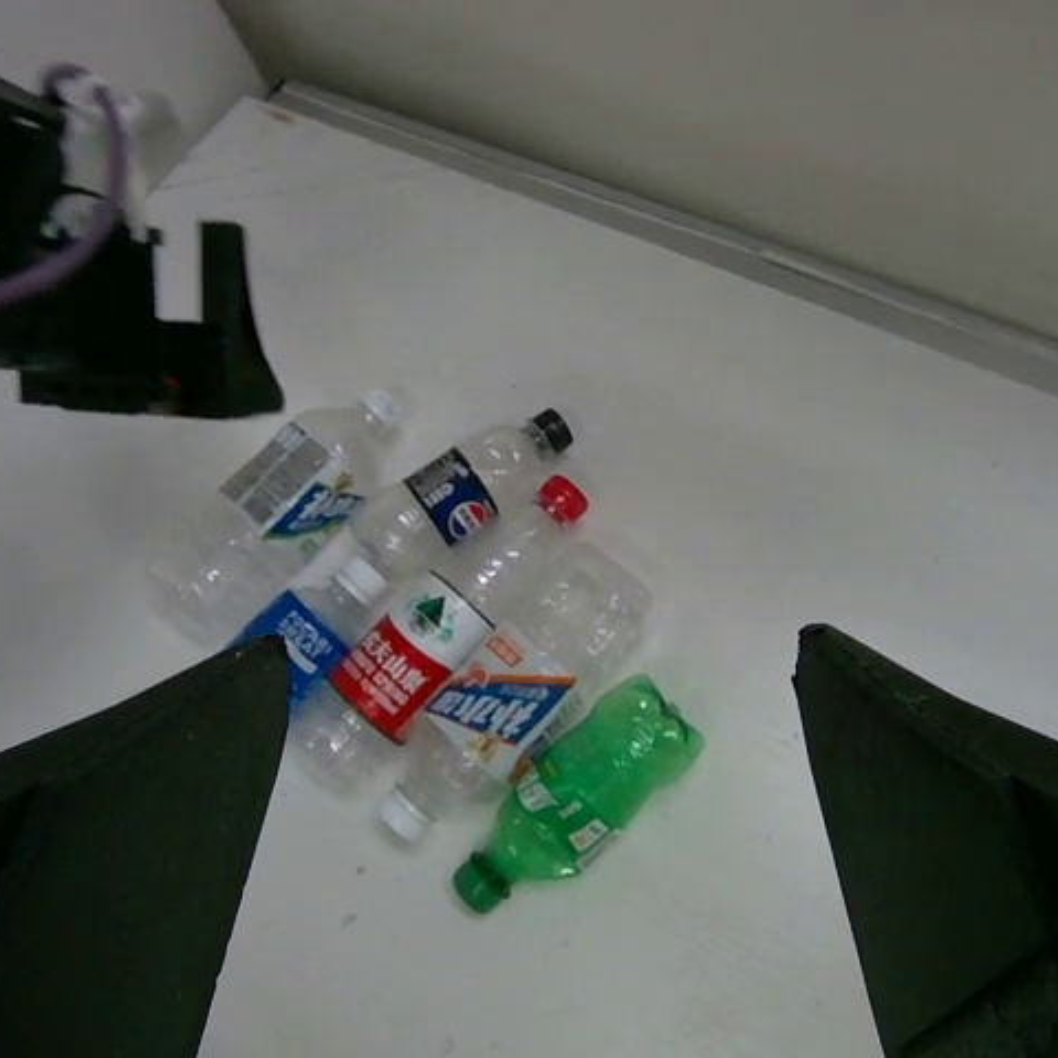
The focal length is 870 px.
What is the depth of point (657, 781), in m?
0.47
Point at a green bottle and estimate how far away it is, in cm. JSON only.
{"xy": [635, 743], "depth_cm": 47.3}
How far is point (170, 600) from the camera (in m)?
0.61
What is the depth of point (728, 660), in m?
0.54
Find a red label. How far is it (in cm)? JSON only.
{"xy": [384, 677], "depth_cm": 50.3}
